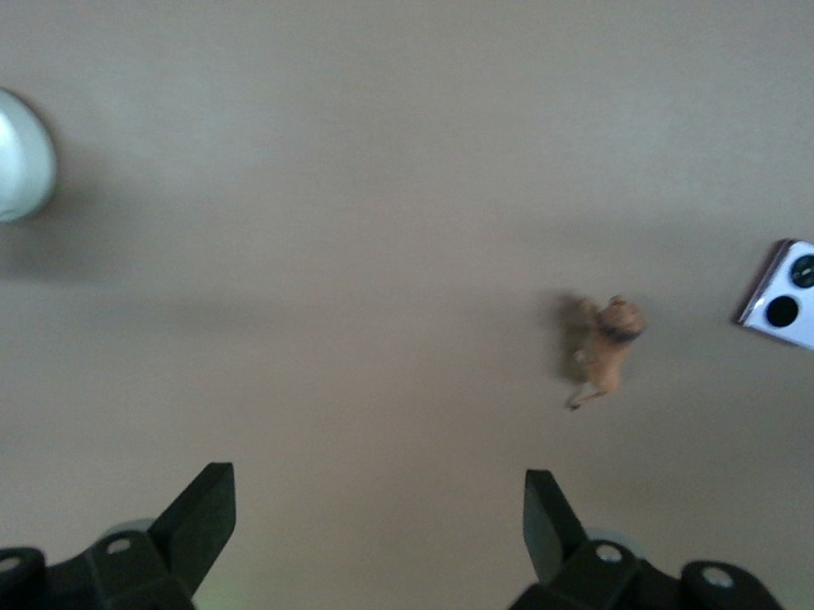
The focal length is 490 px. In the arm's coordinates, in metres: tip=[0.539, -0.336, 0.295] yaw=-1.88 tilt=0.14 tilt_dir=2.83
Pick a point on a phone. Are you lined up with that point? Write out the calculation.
Phone: pixel (779, 310)
Spot straight below the gripper: (399, 305)
Offset right in the picture ≈ 0.344 m
Offset up in the picture ≈ -0.007 m
Picture right, in the arm's axes = (cos(yaw), sin(yaw)) = (cos(-1.88), sin(-1.88)) = (-0.304, -0.953)
Picture up, in the arm's axes = (-sin(yaw), cos(yaw)) = (0.953, -0.304)
Move = offset right · picture right + offset up · picture up = 0.344 · (-0.304, -0.953) + (-0.007) · (0.953, -0.304) = (-0.111, -0.326) m
Goal = tip + move = (0.539, -0.336) + (-0.111, -0.326) = (0.428, -0.662) m
Length of the move = √((-0.111)² + (-0.326)²) = 0.344 m
Lined up (within 0.02 m)? 0.344 ≥ 0.02, so no
